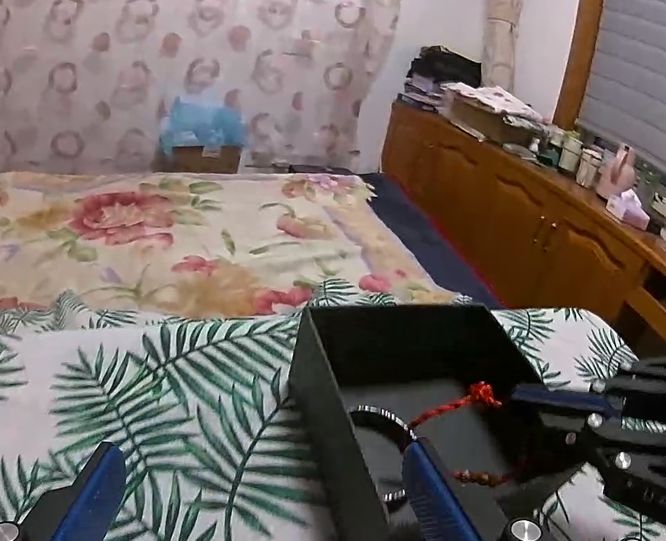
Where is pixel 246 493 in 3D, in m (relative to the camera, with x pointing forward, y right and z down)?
(0.184, -0.040, 0.109)

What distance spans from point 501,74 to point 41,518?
7.530 feet

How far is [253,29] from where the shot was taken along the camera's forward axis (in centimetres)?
172.1

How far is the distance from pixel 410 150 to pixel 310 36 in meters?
0.75

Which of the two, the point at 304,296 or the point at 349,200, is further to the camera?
the point at 349,200

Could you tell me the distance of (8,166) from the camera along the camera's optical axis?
1.51 meters

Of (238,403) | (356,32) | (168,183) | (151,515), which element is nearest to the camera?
(151,515)

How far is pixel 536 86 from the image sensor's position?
1805 mm

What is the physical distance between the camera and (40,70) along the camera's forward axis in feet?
4.53

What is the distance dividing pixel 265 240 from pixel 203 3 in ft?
4.34

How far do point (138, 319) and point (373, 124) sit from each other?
188.5 centimetres

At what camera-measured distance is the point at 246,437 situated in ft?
0.70

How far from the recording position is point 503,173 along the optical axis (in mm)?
1578

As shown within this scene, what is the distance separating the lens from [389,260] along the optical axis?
41.48 inches

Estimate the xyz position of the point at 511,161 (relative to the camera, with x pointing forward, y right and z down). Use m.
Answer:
(1.535, 0.708, -0.442)

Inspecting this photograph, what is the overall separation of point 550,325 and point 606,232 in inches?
41.99

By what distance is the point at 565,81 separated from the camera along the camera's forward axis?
5.394 ft

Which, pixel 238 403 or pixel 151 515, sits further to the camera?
pixel 238 403

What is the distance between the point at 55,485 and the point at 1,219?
0.98m

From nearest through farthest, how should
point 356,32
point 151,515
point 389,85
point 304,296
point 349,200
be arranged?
point 151,515
point 304,296
point 349,200
point 356,32
point 389,85

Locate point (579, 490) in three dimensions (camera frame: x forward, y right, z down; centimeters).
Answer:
(22.6, 17.6, 13.8)

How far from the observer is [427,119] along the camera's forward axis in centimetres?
196.4

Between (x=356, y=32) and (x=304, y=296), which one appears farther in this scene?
(x=356, y=32)
